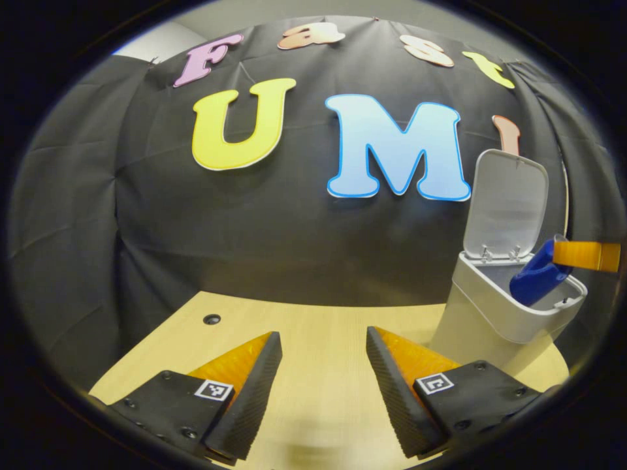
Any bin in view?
yep
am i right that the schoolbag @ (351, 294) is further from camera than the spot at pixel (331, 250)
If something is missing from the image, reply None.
None
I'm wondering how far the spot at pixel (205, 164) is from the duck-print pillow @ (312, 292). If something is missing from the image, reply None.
None
